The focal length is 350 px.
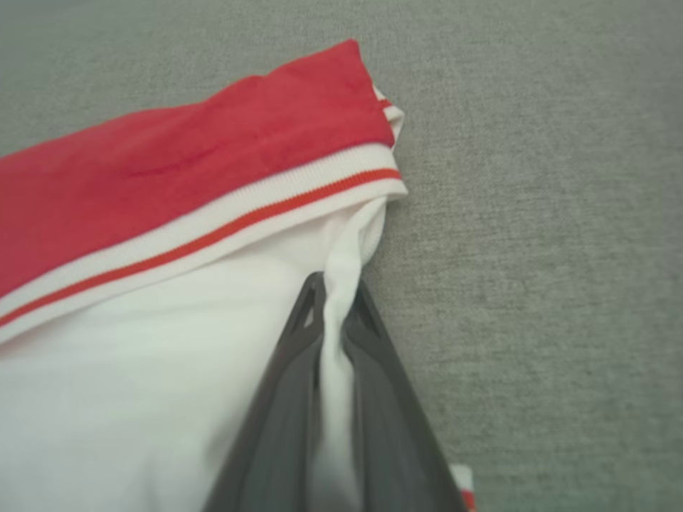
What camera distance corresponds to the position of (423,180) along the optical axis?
0.367 ft

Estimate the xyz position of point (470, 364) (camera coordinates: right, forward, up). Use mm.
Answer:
(31, 85, -26)

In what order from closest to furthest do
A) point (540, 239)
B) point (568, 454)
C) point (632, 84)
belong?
1. point (568, 454)
2. point (540, 239)
3. point (632, 84)

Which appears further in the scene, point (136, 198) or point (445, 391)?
point (136, 198)

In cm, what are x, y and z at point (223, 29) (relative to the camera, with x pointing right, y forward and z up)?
(-6.0, 17.2, 11.5)

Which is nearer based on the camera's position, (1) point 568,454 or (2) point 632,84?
(1) point 568,454

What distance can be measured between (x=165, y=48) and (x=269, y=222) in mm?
134

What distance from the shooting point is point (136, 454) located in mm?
83

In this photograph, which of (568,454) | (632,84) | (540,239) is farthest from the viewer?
(632,84)

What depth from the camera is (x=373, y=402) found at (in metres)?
0.065

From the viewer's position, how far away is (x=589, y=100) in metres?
0.124

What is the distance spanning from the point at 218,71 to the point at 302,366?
0.455 feet

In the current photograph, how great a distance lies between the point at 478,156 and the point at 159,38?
0.171m

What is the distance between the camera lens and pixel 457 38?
0.489 feet

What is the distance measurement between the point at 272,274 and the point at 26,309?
77mm

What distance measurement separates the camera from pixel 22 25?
217mm

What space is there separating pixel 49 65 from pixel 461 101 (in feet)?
0.690

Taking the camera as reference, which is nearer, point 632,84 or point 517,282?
point 517,282

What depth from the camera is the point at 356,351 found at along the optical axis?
0.074 meters

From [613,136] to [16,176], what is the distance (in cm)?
21.3

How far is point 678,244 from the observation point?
0.314 ft

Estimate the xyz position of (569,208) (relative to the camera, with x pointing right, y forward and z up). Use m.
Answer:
(0.065, 0.103, 0.014)

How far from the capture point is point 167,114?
12.9 centimetres
